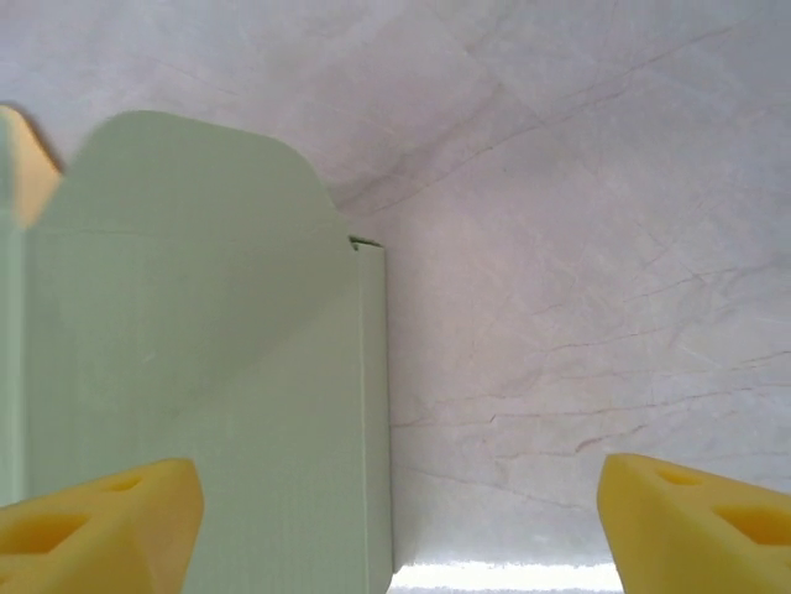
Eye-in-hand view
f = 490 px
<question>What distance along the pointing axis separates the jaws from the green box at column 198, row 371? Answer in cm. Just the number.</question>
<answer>5.1</answer>
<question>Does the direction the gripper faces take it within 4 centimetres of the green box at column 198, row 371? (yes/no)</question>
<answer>No</answer>
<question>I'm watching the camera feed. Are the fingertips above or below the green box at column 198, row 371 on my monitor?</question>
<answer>Below</answer>
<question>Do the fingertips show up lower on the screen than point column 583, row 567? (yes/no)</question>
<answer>No</answer>
